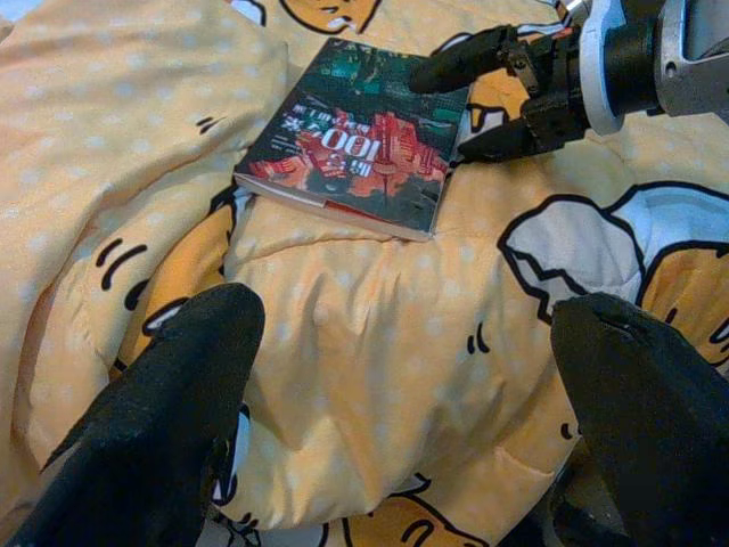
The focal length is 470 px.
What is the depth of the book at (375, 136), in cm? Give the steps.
True span ≈ 13.5 cm
Endpoints: (281, 108), (453, 159)
Span in pixels = √((453 − 281)² + (159 − 108)²) = 179 px
Depth = focal length × true span ÷ span in pixels = 470 × 13.5 ÷ 179 = 35.4 cm
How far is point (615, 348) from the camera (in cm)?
7.9
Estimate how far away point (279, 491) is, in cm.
29.0
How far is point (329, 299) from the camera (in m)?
0.279
